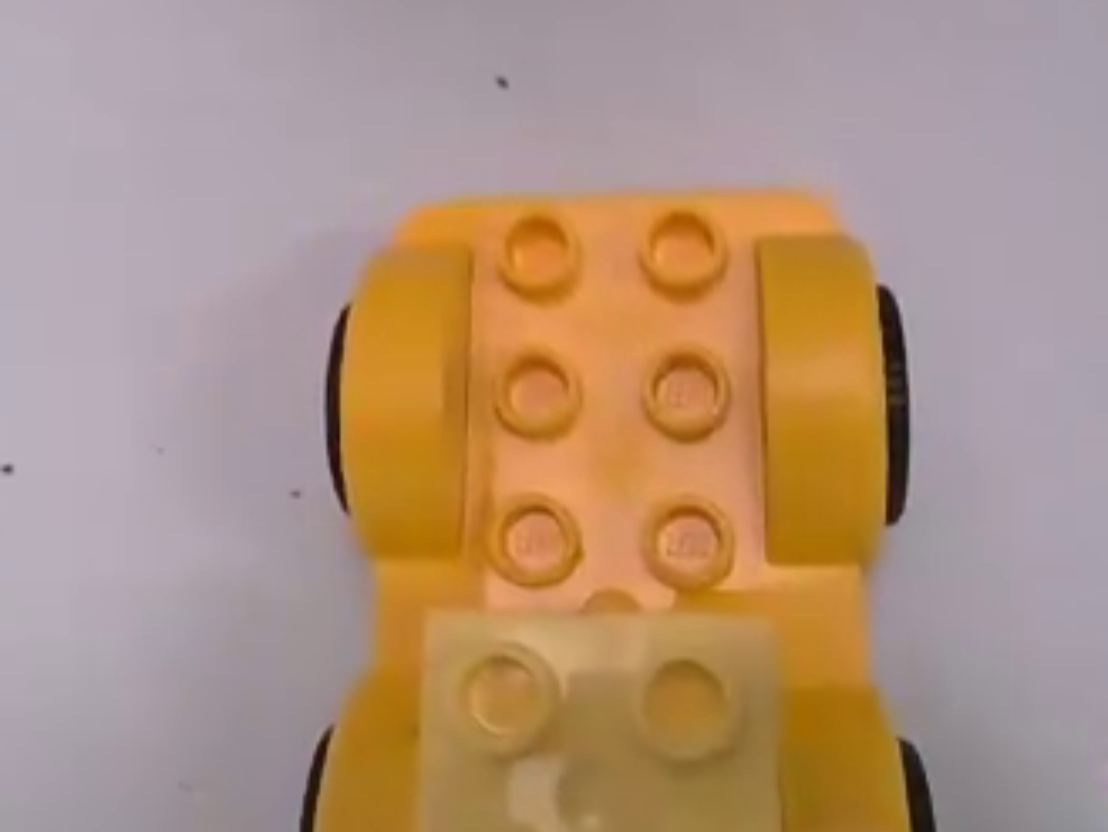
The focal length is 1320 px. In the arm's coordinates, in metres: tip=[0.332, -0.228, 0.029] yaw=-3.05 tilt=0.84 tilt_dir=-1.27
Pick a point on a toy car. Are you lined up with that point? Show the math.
Toy car: pixel (617, 826)
Going straight down, the gripper lands at: (542, 748)
Gap right in the picture ≈ 0.005 m
Gap up in the picture ≈ -0.007 m
Picture right, in the arm's axes = (cos(yaw), sin(yaw)) = (cos(-3.05), sin(-3.05)) = (-0.996, -0.091)
Picture up, in the arm's axes = (-sin(yaw), cos(yaw)) = (0.091, -0.996)
Move = gap right · picture right + gap up · picture up = 0.005 · (-0.996, -0.091) + (-0.007) · (0.091, -0.996) = (-0.006, 0.007) m
New position = tip + move = (0.332, -0.228) + (-0.006, 0.007) = (0.326, -0.221) m
Length of the move = √((-0.006)² + 0.007²) = 0.009 m
Lined up (within 0.02 m)? 0.009 < 0.02, so yes
